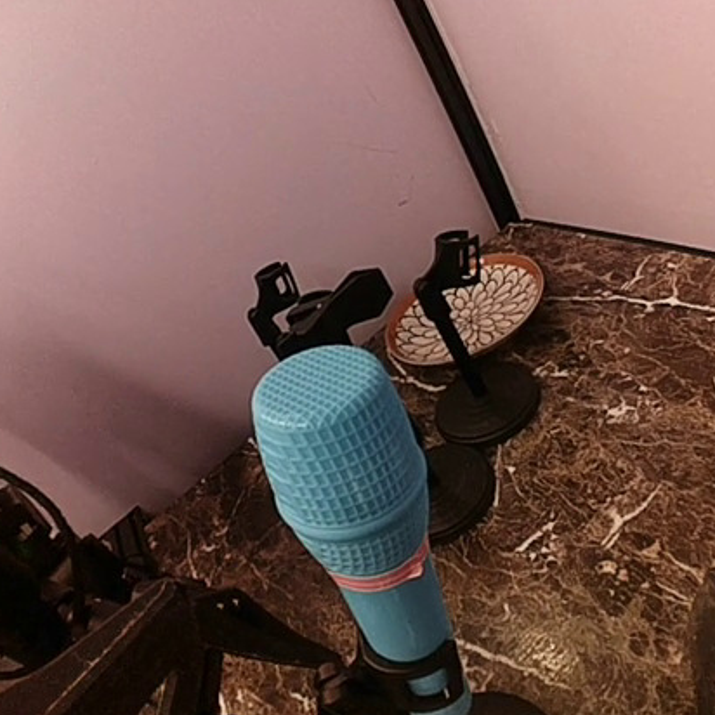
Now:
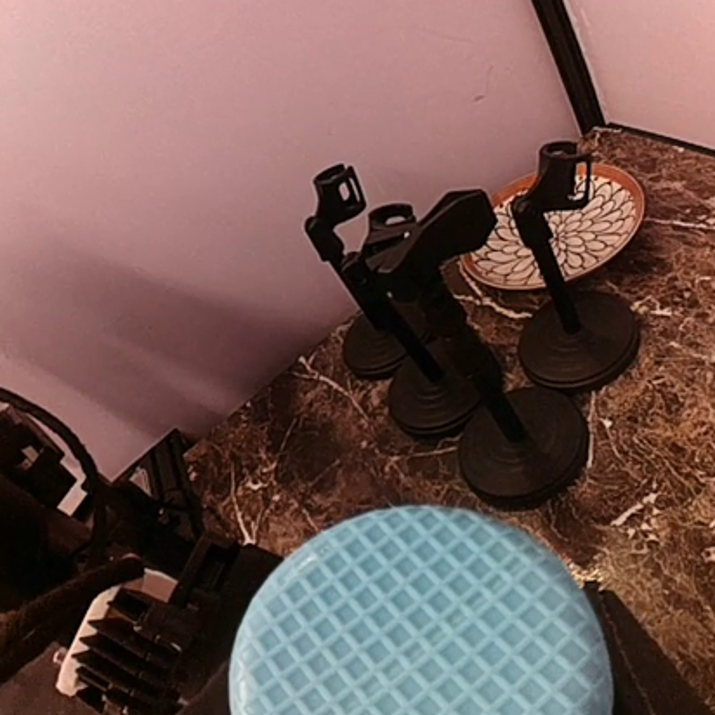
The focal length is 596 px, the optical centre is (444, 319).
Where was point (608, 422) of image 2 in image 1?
[512, 468]
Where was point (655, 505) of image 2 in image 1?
[553, 532]
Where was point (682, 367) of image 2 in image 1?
[577, 416]
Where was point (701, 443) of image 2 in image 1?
[593, 477]
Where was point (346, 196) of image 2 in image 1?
[282, 290]
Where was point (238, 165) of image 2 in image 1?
[191, 266]
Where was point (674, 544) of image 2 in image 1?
[570, 561]
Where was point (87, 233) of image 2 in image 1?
[60, 322]
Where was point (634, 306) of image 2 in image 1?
[536, 371]
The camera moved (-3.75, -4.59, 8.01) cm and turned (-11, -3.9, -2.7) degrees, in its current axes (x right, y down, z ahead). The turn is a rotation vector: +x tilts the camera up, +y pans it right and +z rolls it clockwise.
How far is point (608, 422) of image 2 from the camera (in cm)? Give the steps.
Match in image 1: (512, 468)
Lens distortion: small
With the camera's turn undone = (512, 468) rotated by (11, 3.9, 2.7) degrees = (547, 355)
Parallax in y = 355 − 422 = -67 px
Pixels from centre = 355 − 319 = 36 px
Depth = (focal length × move down − pixels from centre × move ahead) / parallax = (596 × (-4.59) − 36 × 8.01) / (-67) = (-2735.64 − 288.36) / (-67) = -3024 / (-67) = 45.1 cm
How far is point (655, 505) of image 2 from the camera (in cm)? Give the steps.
Match in image 1: (553, 532)
Lens distortion: too large to triangulate
Estimated depth ≈ 39.4 cm
